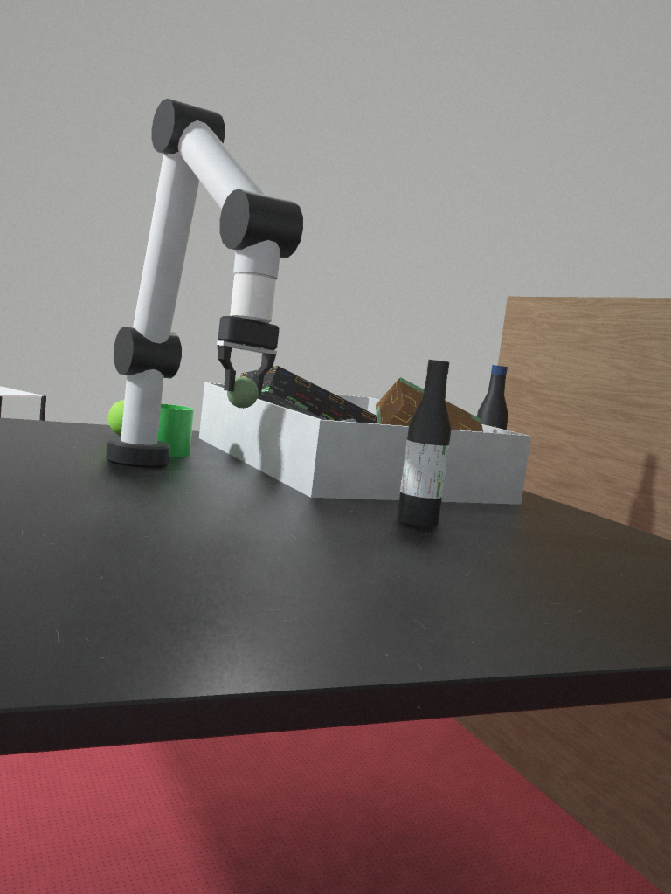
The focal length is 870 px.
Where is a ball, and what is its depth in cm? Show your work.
Position in the image: (243, 393)
Edge pixels: (235, 406), (251, 381)
Span in pixels = √((251 − 235)² + (406 − 381)²) = 30 px
Actual span ≈ 4.0 cm
Depth = focal length × actual span ÷ span in pixels = 870 × 4.0 ÷ 30 = 116.0 cm
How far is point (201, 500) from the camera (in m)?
1.211
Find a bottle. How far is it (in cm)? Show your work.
Position in the image: (426, 452)
Edge pixels: (417, 525), (439, 360)
Span in pixels = √((439 − 417)² + (525 − 360)²) = 166 px
Actual span ≈ 23.1 cm
Depth = focal length × actual span ÷ span in pixels = 870 × 23.1 ÷ 166 = 121.1 cm
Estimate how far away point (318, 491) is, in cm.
134.0
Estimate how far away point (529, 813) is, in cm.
194.3
